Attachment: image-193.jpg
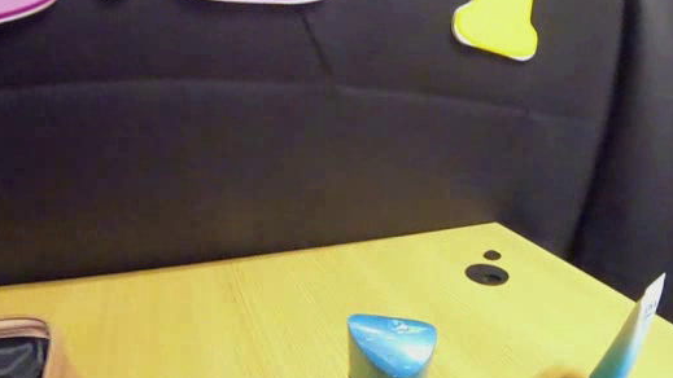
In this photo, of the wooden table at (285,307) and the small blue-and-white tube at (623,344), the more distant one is the wooden table.
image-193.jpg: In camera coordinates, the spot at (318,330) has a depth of 14.7 inches.
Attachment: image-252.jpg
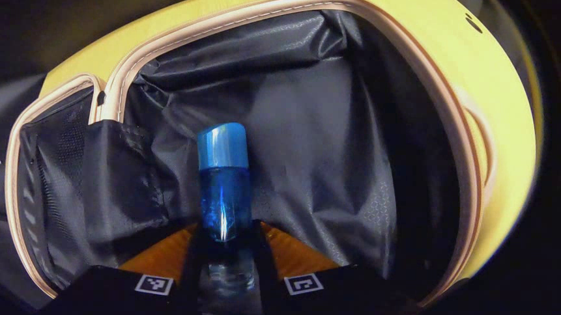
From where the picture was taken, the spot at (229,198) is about 5.0 inches away.
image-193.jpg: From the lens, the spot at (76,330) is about 13.2 inches away.
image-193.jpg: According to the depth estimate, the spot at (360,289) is 17.4 inches from the camera.
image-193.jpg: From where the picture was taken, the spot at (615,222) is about 26.3 inches away.
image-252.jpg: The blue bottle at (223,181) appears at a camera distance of 5.0 inches.
